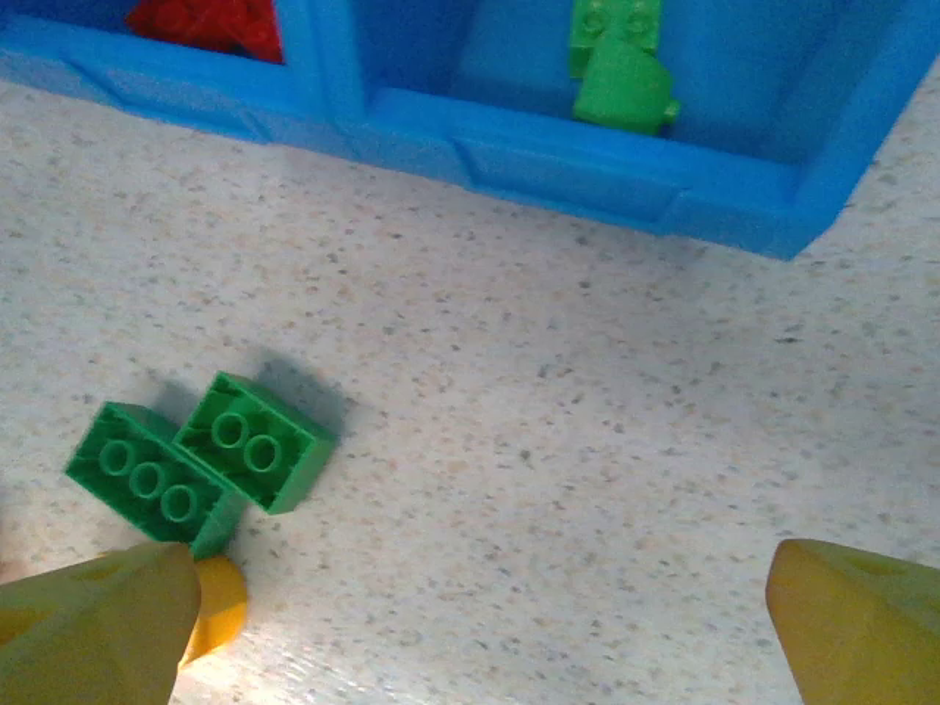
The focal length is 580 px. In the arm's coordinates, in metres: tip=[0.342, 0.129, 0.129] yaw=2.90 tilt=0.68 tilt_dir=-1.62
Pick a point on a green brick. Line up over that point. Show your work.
Green brick: at (253, 439)
Where the gripper would land: (529, 519)
Gap right in the image: about -0.097 m
Gap up in the image: about 0.029 m
Image right, in the arm's axes = (cos(yaw), sin(yaw)) = (cos(2.90), sin(2.90)) = (-0.971, 0.239)
Image up, in the arm's axes = (-sin(yaw), cos(yaw)) = (-0.239, -0.971)
Move = gap right * image right + gap up * image up = -0.097 * (-0.971, 0.239) + 0.029 * (-0.239, -0.971) = (0.087, -0.051) m
Target = tip + move = (0.342, 0.129) + (0.087, -0.051) = (0.429, 0.078) m
Distance to move = sqrt(0.087^2 + (-0.051)^2) = 0.101 m
Lined up before moving (within 0.02 m)? 0.101 >= 0.02, so no
